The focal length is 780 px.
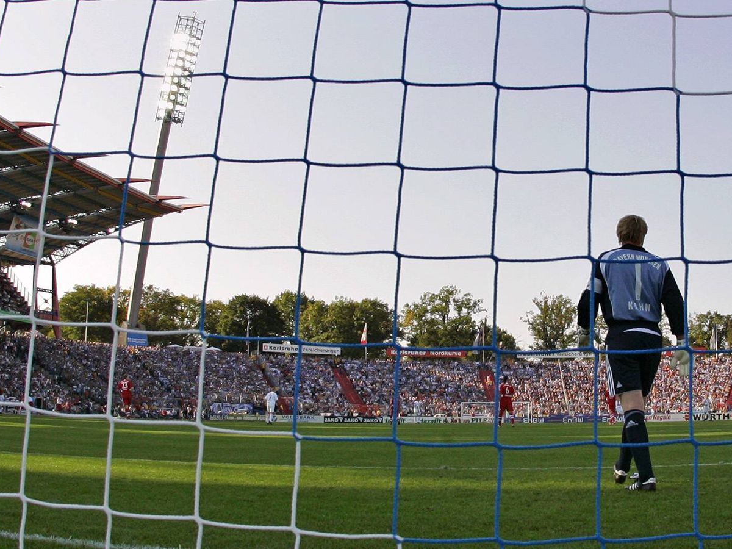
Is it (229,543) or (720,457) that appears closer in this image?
(229,543)

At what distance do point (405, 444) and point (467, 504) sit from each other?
2.86 ft

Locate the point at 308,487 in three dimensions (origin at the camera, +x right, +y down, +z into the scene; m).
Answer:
(-0.38, 1.39, 5.12)

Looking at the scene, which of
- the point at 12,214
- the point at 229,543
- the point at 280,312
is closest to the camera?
the point at 229,543

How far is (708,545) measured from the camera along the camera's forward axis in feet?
10.7

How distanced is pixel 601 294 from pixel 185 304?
64.4 m

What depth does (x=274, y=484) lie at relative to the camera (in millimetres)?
5418

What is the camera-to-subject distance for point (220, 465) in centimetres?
683

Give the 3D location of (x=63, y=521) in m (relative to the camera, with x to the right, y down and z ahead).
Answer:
(-1.48, 1.21, 3.88)

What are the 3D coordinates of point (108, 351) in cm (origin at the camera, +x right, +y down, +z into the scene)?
(-1001, 298, 3077)

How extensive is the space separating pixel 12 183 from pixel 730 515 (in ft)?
60.0

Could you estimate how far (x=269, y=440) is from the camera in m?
11.4

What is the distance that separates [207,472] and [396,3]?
383cm

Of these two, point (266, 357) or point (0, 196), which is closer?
point (0, 196)

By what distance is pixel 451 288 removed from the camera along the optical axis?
28.5 meters

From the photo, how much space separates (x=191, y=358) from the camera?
34.0 m

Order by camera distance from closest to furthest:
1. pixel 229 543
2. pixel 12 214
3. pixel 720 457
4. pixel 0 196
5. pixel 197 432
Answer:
pixel 229 543
pixel 720 457
pixel 197 432
pixel 0 196
pixel 12 214

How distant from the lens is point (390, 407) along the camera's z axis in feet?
100

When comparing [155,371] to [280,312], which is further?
[280,312]

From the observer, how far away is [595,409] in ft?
12.4

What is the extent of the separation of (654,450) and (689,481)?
3.02 metres

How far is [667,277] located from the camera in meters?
4.50

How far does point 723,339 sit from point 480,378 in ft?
34.3
